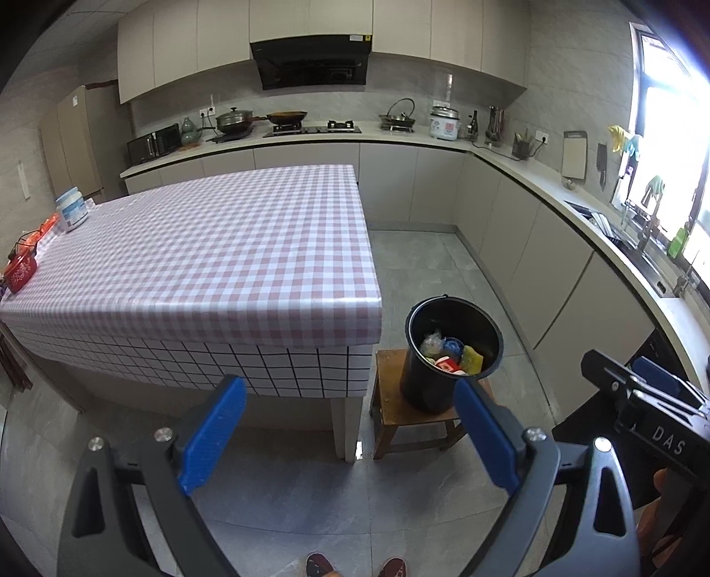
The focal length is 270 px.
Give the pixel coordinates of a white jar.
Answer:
(70, 217)

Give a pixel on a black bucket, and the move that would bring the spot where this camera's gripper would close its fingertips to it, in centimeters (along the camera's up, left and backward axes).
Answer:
(421, 390), offset (-17.6, -18.0, -47.8)

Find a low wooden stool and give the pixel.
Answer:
[390, 413]

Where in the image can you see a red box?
(20, 274)

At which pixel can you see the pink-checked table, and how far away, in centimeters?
(221,257), 43.0 centimeters

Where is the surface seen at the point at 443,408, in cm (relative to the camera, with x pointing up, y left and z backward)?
(-27.9, -25.6, -64.4)

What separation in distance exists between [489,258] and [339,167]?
134.3 cm

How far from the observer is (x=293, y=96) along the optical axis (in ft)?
5.94

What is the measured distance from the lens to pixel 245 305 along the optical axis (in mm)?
343

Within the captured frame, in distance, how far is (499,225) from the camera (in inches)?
58.89

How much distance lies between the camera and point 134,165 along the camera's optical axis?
1.69 meters

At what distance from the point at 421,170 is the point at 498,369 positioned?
4.909 ft

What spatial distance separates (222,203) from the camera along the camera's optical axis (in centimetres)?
61.6

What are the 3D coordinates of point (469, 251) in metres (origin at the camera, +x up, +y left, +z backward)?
(0.413, -0.988, -2.003)

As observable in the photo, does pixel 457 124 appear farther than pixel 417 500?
Yes

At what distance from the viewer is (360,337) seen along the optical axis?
36.4cm

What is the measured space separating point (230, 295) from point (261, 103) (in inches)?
92.72

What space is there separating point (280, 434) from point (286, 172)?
1.00 meters

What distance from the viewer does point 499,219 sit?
1.48 meters

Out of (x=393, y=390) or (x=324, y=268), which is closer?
(x=324, y=268)

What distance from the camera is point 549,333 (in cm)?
109.2

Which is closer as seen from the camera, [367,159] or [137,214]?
[137,214]
